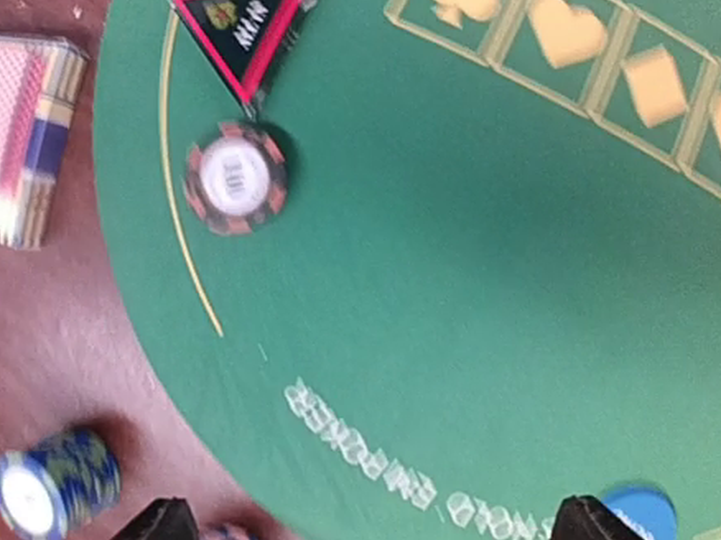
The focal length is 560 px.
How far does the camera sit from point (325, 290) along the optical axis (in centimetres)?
21.5

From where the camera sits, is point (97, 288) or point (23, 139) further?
point (97, 288)

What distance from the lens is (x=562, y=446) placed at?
0.211 metres

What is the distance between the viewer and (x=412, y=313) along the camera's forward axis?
0.213 m

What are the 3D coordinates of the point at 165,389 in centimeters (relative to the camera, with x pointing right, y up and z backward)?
(-8.2, -5.1, -22.3)

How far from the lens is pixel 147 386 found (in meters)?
0.226

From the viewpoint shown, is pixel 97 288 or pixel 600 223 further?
pixel 97 288

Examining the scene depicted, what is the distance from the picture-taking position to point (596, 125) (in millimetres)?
203

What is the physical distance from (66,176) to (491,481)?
0.225 metres

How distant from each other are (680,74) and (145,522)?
0.240 metres

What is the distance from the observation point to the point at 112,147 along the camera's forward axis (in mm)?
220

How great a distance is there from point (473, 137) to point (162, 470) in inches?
7.60

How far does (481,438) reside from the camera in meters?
0.213

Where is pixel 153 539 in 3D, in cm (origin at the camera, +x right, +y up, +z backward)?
(-3.5, -4.6, -8.3)

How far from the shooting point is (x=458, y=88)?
207 mm

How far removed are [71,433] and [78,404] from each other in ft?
0.048

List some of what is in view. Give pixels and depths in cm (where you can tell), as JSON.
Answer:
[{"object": "red-black triangle marker", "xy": [242, 13], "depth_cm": 20.2}, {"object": "blue button", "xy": [637, 517]}, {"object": "red-brown chip", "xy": [234, 176], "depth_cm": 20.5}]
